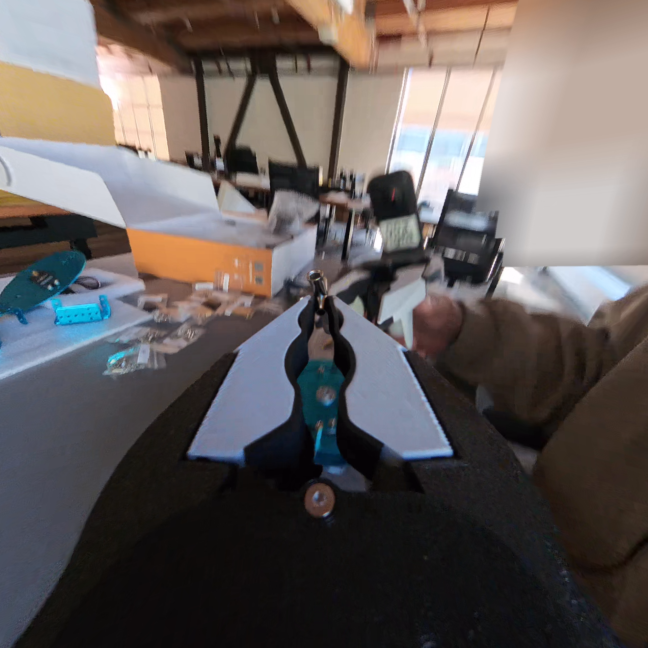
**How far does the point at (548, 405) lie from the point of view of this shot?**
31.5 centimeters.

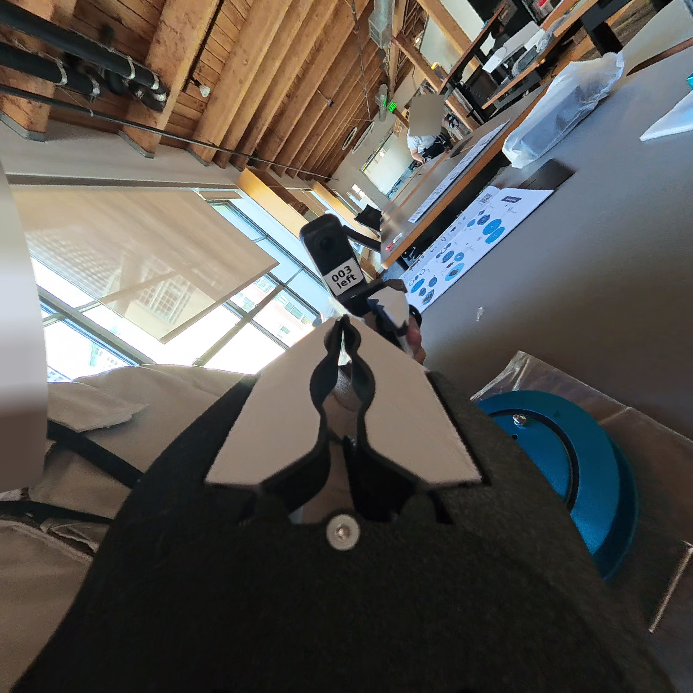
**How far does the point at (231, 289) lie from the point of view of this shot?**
283.0 centimeters.

